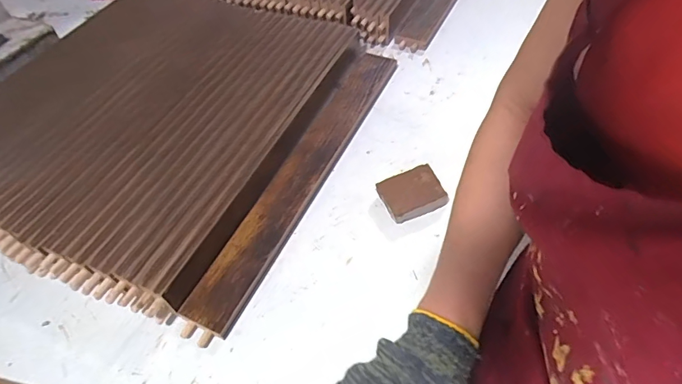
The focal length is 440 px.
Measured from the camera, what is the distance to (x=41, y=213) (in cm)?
47.5

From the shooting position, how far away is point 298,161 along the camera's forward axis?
0.545 meters

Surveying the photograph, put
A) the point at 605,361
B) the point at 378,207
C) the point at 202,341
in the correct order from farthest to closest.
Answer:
the point at 378,207, the point at 202,341, the point at 605,361

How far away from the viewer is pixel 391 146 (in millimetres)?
572

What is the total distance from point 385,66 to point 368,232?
27.9 cm

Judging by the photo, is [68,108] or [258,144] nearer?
[258,144]

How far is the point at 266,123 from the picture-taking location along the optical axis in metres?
0.537

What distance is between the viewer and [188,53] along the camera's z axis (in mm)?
631

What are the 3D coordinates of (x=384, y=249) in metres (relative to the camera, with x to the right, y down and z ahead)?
(0.048, 0.064, 0.482)

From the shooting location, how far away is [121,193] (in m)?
0.484

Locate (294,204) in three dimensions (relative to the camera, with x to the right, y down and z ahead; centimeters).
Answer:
(-5.3, 1.5, 50.2)

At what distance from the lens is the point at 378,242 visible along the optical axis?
48.7cm

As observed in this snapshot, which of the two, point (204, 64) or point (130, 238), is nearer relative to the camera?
point (130, 238)

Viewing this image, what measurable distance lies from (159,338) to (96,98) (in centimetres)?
33.7

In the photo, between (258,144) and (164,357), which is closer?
(164,357)

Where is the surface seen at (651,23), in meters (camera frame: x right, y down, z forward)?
(0.125, -0.068, 0.176)

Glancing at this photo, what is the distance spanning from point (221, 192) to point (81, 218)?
0.497 feet

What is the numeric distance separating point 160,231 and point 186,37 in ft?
1.154

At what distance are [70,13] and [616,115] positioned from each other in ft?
3.221

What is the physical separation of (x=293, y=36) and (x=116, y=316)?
43.5cm

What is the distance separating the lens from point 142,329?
17.42 inches

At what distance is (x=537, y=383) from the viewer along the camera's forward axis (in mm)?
360

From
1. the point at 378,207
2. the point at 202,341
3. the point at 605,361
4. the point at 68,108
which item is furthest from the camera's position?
the point at 68,108
